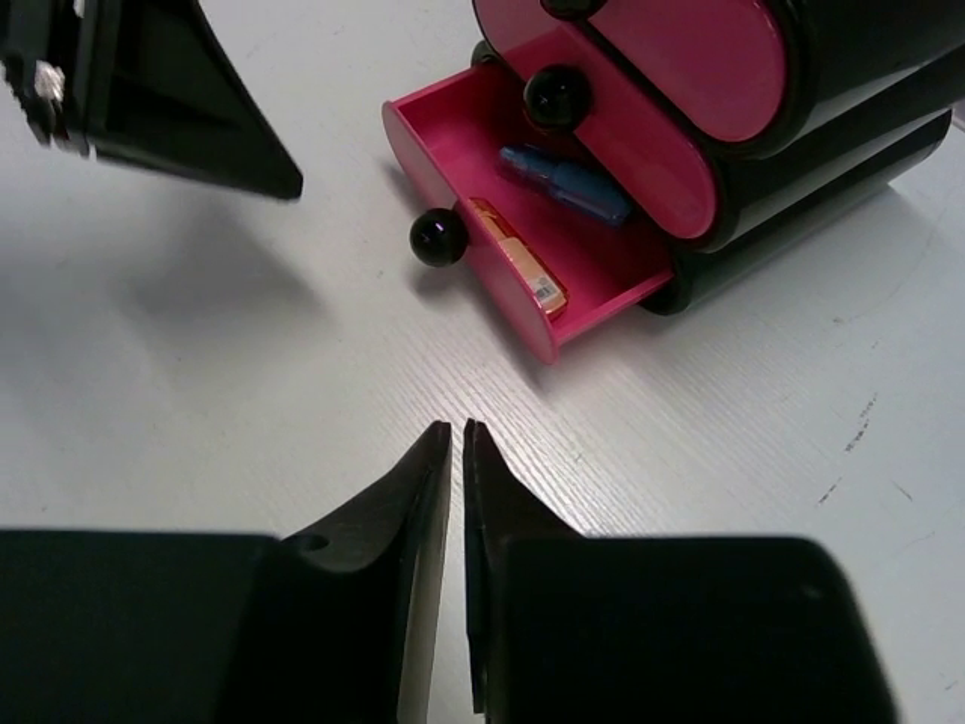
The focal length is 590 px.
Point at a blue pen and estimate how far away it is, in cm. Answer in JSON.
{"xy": [578, 187], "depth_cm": 32.8}
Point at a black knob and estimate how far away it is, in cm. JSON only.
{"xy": [441, 234], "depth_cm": 29.9}
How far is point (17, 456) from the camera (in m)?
0.297
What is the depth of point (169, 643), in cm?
3.1
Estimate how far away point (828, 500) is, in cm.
28.8
